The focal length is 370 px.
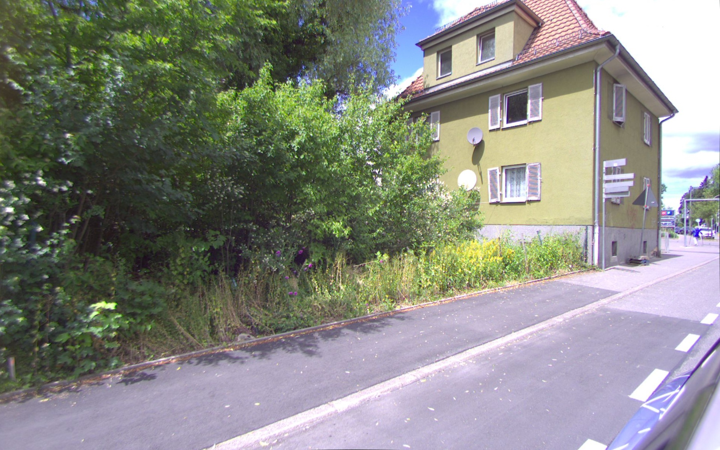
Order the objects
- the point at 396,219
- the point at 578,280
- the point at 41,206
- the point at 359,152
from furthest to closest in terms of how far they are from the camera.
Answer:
the point at 578,280, the point at 396,219, the point at 359,152, the point at 41,206

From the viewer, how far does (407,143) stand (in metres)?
7.44

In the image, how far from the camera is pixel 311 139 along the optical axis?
251 inches

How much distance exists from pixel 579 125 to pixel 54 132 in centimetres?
1356

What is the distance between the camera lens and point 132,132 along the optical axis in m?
3.72

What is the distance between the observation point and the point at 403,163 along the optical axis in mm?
8959

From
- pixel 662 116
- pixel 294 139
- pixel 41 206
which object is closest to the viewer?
pixel 41 206

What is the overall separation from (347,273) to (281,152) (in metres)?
2.24

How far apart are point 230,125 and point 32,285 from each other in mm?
3319

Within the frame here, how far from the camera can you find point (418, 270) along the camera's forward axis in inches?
285

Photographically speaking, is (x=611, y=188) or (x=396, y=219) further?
(x=611, y=188)

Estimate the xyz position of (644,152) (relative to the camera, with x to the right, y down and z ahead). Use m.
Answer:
(12.18, -2.76, 15.65)

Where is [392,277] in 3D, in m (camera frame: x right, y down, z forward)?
(0.69, 1.00, 6.80)

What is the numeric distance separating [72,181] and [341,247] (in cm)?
420

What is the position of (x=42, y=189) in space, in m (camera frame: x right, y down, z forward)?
(-2.90, -0.28, 3.46)

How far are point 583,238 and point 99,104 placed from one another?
13039 mm

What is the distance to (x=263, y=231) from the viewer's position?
24.3ft

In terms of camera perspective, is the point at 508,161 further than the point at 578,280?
Yes

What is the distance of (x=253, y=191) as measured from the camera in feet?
20.8

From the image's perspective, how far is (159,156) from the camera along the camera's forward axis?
15.2ft

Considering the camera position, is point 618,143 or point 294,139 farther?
point 618,143

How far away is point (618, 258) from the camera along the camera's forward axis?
13.3 m

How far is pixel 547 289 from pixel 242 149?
685 cm
